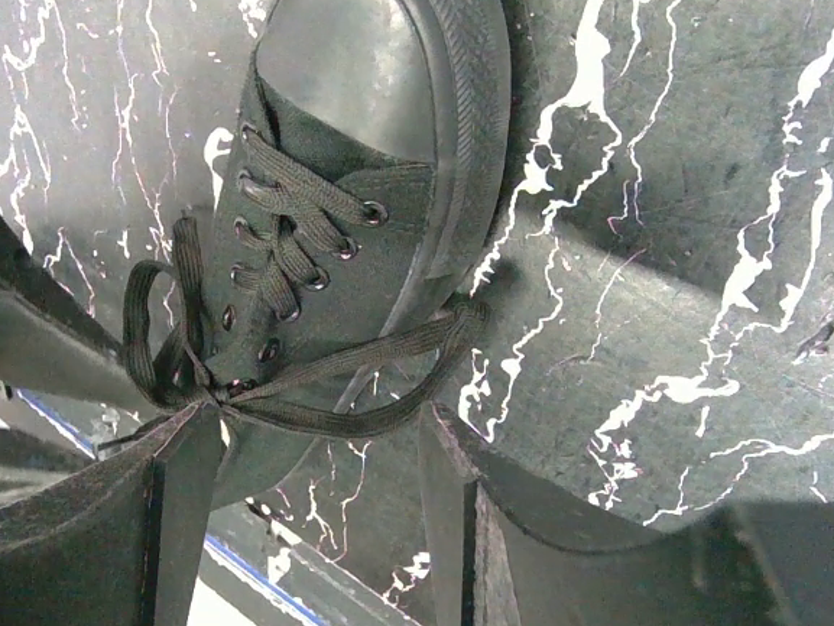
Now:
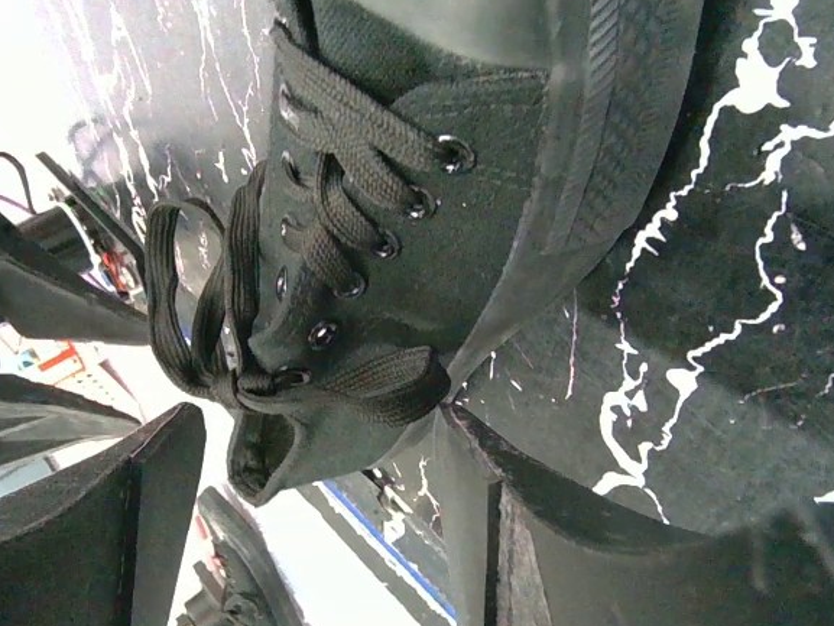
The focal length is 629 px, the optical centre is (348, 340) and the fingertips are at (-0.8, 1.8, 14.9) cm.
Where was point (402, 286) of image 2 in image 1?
[327, 310]
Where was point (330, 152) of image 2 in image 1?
[285, 214]
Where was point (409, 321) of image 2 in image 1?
[329, 338]
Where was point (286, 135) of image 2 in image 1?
[245, 204]
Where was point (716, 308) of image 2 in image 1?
[526, 312]
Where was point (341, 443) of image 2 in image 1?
[261, 457]
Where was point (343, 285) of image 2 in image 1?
[285, 311]
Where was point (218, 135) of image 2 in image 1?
[125, 217]
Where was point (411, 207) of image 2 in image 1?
[340, 251]
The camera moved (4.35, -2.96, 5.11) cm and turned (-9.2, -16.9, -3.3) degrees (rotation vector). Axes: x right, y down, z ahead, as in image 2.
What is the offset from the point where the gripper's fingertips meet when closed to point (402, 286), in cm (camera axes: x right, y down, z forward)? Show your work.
Match in image 1: (327, 310)
Lens distortion: small
With the camera's turn undone = (327, 310) rotated by (9.2, 16.9, 3.3) degrees = (523, 208)
Parallax in x = 523 - 402 = 121 px
Pixels from centre = 523 - 348 = 175 px
Depth = (focal length * move right - pixels from centre * move ahead) / parallax = (629 * 4.35 - 175 * 5.11) / 121 = (2736.15 - 894.25) / 121 = 1841.9 / 121 = 15.2 cm
Right of the camera = (x - centre x) * depth / focal length = (402 - 348) * 15.2 / 629 = 1.3 cm
Down from the camera = (y - centre y) * depth / focal length = (286 - 340) * 15.2 / 629 = -1.3 cm
Offset = (right, down, depth) - fingertips = (1.3, -1.3, 15.2) - (-0.8, 1.8, 14.9) = (2.1, -3.1, 0.3) cm
Would the fingertips close on that exact spot? no
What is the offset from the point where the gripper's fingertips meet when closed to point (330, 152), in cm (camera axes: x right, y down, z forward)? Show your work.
Match in image 1: (285, 214)
Lens distortion: small
With the camera's turn undone = (285, 214) rotated by (9.2, 16.9, 3.3) degrees = (485, 103)
Parallax in x = 485 - 330 = 155 px
Pixels from centre = 485 - 348 = 137 px
Depth = (focal length * move right - pixels from centre * move ahead) / parallax = (629 * 4.35 - 137 * 5.11) / 155 = (2736.15 - 700.07) / 155 = 2036.08 / 155 = 13.1 cm
Right of the camera = (x - centre x) * depth / focal length = (330 - 348) * 13.1 / 629 = -0.4 cm
Down from the camera = (y - centre y) * depth / focal length = (152 - 340) * 13.1 / 629 = -3.9 cm
Offset = (right, down, depth) - fingertips = (-0.4, -3.9, 13.1) - (-0.8, 1.8, 14.9) = (0.4, -5.7, -1.8) cm
Would the fingertips close on that exact spot? no
